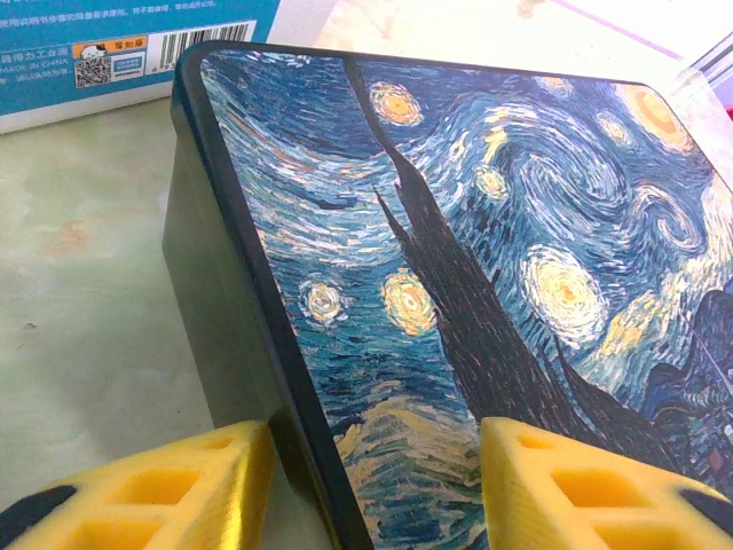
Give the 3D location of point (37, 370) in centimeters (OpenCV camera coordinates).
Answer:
(-10.1, 2.9, 13.6)

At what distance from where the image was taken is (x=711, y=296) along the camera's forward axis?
0.16 metres

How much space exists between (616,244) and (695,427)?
0.06 meters

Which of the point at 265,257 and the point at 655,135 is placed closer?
the point at 265,257

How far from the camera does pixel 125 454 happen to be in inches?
5.38

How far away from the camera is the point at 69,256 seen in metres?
0.15

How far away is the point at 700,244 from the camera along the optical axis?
168 mm

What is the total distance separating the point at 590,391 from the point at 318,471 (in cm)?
7.3

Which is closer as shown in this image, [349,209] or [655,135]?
[349,209]

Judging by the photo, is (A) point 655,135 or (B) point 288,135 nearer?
(B) point 288,135

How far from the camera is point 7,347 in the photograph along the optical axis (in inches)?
5.33

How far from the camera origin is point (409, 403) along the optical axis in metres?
0.09

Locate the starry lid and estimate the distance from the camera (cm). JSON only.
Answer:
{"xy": [458, 252], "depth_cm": 11.3}

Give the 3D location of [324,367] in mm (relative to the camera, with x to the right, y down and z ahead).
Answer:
(-8, 18, 86)

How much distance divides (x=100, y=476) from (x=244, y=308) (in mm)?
37

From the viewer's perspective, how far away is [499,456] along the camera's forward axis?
3.10 inches

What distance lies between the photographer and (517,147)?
0.472ft

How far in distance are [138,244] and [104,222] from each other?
0.046ft
